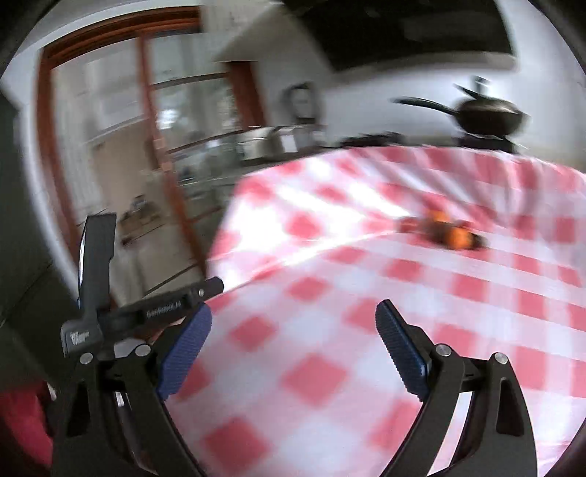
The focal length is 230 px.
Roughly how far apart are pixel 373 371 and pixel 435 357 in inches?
7.00

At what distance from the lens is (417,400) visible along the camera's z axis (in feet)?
0.526

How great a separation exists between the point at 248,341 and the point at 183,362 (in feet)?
0.756

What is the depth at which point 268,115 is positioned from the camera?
57.65 inches

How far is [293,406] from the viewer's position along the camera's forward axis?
0.195 metres

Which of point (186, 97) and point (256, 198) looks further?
point (186, 97)

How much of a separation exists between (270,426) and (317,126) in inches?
50.97

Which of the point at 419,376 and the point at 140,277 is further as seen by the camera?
the point at 140,277

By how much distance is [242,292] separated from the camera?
0.398 m

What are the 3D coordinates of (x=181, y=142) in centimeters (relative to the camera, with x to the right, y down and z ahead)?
(-82.7, -73.9, 138.1)

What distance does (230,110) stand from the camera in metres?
1.437

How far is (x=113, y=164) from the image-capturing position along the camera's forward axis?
1845 mm

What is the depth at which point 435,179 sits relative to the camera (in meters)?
0.404

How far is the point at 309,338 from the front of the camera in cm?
27.8

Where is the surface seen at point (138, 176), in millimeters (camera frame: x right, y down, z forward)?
(-1774, -769, 2041)

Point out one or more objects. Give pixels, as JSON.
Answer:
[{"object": "wood-framed glass door", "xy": [128, 147]}]

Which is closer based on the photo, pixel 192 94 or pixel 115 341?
pixel 115 341

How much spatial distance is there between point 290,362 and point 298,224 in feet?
0.843
